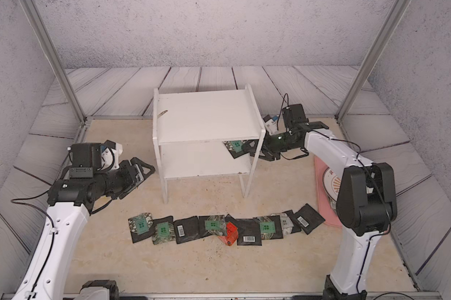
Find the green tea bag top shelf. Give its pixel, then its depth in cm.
(216, 225), 90.6 cm
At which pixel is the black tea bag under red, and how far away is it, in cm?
(250, 233), 88.3 cm
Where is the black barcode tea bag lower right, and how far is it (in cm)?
(308, 219), 90.7 cm
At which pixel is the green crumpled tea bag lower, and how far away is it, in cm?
(163, 231), 89.1 cm
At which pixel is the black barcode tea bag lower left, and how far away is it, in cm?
(186, 229), 89.8 cm
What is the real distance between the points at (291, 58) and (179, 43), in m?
0.436
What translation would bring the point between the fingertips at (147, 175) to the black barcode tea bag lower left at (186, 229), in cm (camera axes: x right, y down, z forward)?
10.5, 19.4, 13.1
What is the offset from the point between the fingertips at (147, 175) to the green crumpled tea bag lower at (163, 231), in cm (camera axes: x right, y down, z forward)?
3.2, 20.1, 12.4
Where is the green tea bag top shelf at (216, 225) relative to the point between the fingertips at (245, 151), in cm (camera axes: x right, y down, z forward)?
-10.1, 24.3, -3.0
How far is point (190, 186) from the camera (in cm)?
100.8
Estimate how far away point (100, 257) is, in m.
0.849
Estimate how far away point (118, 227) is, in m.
0.911
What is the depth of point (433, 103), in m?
0.791
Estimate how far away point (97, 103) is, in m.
1.222
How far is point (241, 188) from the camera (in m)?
0.999
